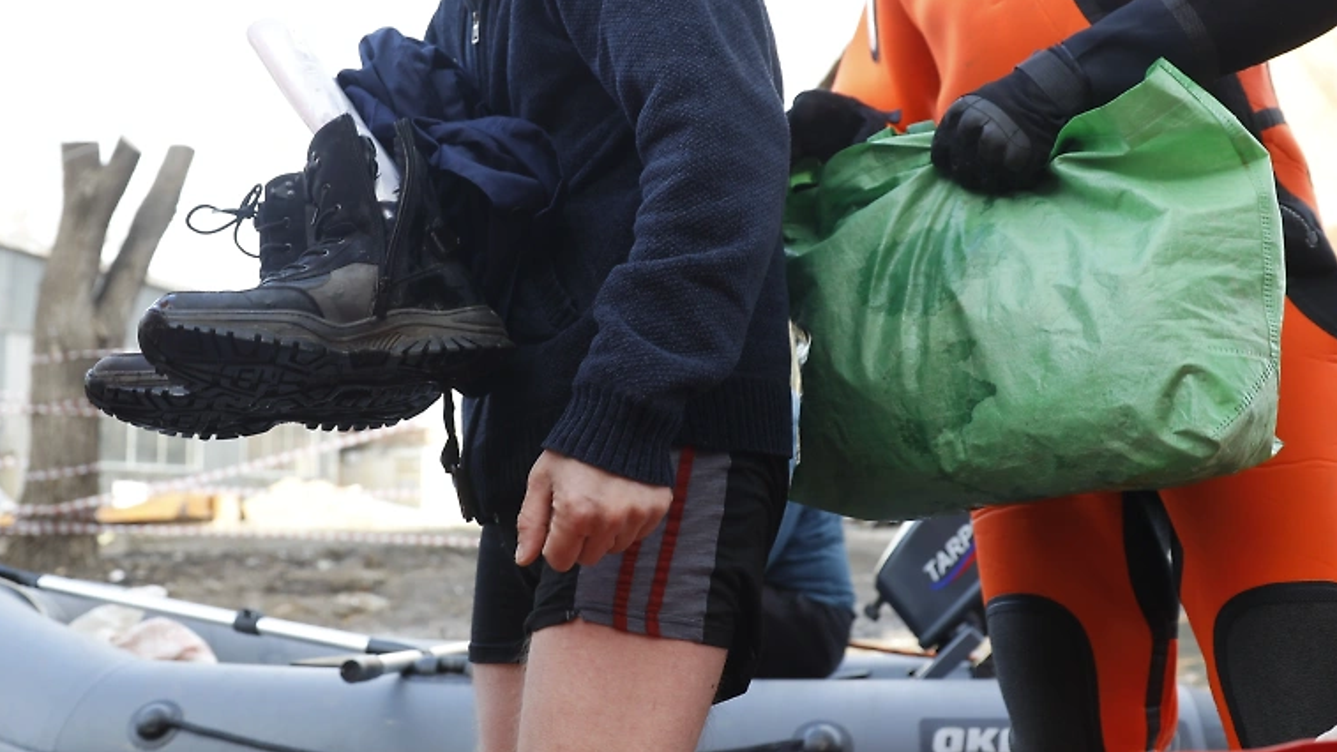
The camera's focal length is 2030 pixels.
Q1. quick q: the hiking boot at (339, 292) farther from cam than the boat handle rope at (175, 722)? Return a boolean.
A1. false

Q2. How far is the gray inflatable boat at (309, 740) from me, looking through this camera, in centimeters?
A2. 343.2

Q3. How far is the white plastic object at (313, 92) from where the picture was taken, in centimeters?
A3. 201.8

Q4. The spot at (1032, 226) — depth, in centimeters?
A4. 193.3

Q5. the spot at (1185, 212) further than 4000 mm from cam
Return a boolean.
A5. false

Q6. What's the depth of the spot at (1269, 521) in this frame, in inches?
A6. 80.2

